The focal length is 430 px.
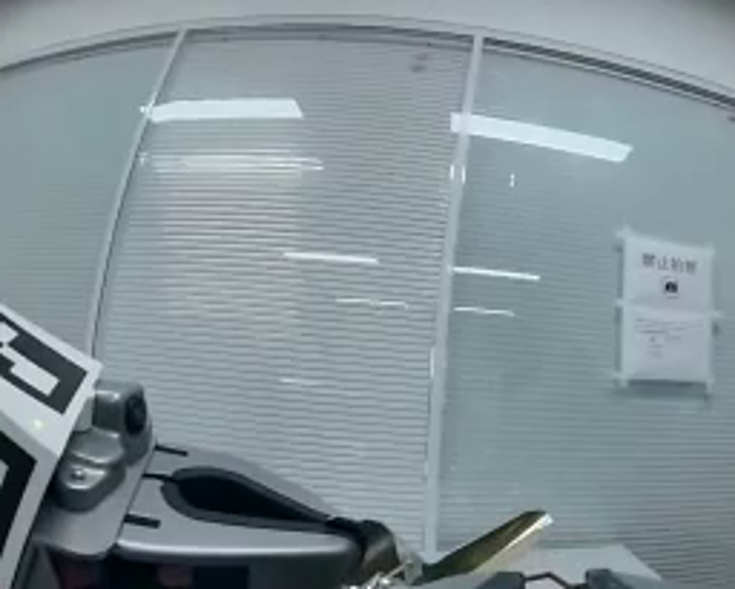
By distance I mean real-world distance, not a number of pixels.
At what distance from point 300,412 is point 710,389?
4.067ft

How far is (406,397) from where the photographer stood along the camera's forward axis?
1.19m

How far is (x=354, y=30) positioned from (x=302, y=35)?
18.4 cm

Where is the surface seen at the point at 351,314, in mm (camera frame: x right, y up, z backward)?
(-45, -56, -1275)

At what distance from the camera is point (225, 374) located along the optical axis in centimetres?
131.4

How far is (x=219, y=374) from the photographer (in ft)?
4.32

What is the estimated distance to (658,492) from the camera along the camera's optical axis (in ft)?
3.21

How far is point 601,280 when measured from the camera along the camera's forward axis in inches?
45.71

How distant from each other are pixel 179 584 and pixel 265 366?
3.821 ft

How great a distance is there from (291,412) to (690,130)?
1.61 meters

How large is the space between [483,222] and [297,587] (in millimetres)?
1209

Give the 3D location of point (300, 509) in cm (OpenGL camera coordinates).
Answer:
(-3.8, -10.2, -20.6)

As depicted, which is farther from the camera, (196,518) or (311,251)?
(311,251)

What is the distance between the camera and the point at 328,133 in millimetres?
1438

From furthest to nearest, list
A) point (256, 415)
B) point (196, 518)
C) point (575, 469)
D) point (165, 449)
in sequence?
1. point (256, 415)
2. point (575, 469)
3. point (165, 449)
4. point (196, 518)

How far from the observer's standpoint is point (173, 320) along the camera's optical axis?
139.3 centimetres

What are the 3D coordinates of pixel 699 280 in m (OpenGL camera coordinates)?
(1.007, 0.080, -1.088)

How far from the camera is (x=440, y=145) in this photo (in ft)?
4.44

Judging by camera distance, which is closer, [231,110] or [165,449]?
[165,449]

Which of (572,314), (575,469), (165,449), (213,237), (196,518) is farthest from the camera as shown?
(213,237)

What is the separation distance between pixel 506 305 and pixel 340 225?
542 mm

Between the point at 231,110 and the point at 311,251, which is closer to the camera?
the point at 311,251

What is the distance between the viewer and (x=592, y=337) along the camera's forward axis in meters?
1.13
